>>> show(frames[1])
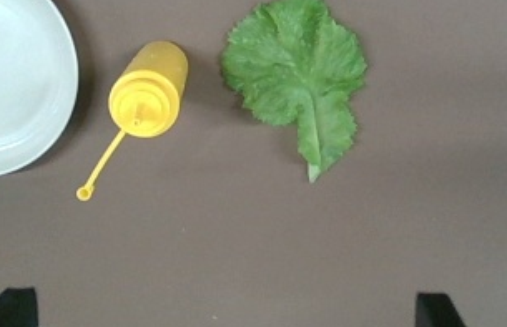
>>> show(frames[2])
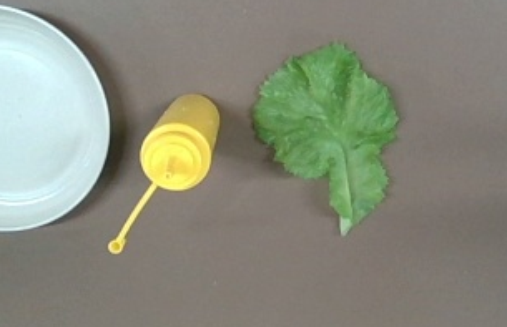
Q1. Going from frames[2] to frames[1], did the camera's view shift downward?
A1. yes

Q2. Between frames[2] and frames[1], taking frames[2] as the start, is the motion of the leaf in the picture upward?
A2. yes

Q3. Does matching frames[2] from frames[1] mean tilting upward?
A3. yes

